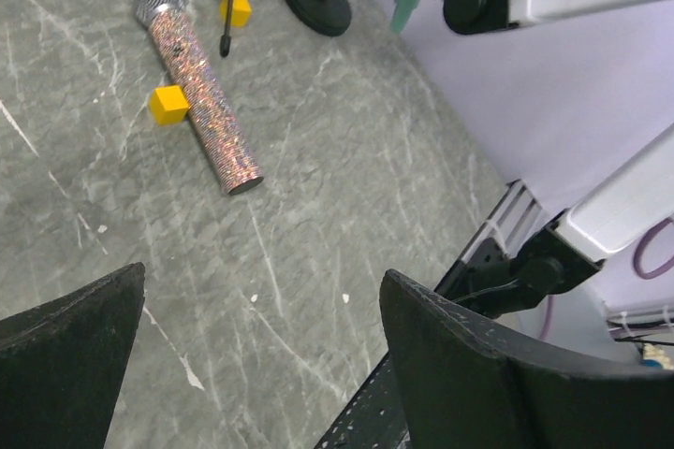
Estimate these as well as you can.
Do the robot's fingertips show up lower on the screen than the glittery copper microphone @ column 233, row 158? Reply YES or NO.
YES.
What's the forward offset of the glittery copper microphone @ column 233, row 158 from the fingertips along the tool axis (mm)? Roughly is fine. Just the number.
201
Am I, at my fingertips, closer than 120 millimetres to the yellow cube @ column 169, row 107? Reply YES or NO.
NO.
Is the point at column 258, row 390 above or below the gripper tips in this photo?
Below.
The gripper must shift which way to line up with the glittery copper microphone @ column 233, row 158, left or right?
left
